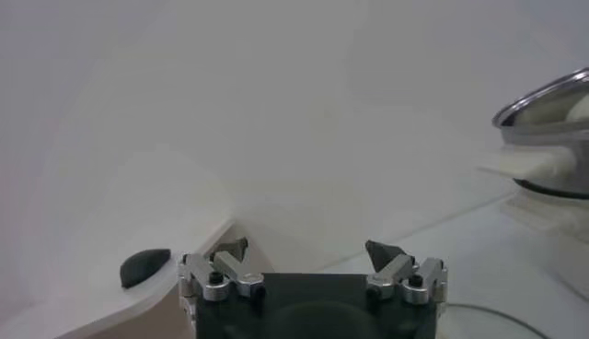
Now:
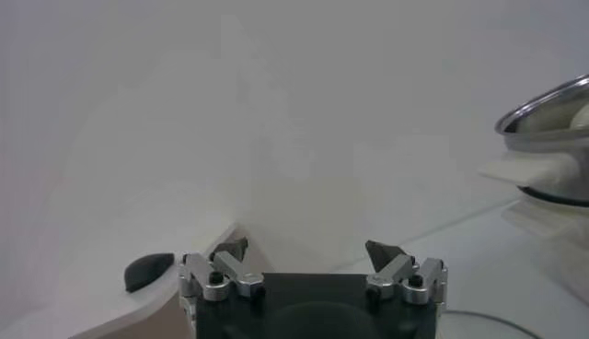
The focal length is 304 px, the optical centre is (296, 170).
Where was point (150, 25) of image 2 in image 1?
[145, 19]
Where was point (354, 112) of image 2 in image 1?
[351, 107]
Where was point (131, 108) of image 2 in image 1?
[126, 103]
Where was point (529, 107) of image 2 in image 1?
[526, 101]
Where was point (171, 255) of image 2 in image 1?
[167, 251]
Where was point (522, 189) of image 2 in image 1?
[518, 182]
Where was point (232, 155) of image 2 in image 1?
[228, 150]
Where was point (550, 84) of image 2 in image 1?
[547, 78]
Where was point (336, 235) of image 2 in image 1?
[333, 230]
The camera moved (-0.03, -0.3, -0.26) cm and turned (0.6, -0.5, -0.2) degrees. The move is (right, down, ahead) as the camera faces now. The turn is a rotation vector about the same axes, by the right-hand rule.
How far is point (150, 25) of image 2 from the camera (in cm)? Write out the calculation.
In image 1: (145, 19)
Lens distortion: small
Without the rotation = (145, 19) rotated by (-0.6, 0.5, 0.2) degrees = (150, 23)
Parallax in y = 23 − 25 = -2 px, too small to triangulate
Depth by eye ≈ 63.6 cm
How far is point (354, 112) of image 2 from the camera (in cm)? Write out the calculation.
In image 1: (351, 107)
Lens distortion: small
Without the rotation = (351, 107) rotated by (-0.6, 0.5, 0.2) degrees = (354, 110)
Parallax in y = 110 − 112 = -2 px, too small to triangulate
Depth by eye ≈ 63.1 cm
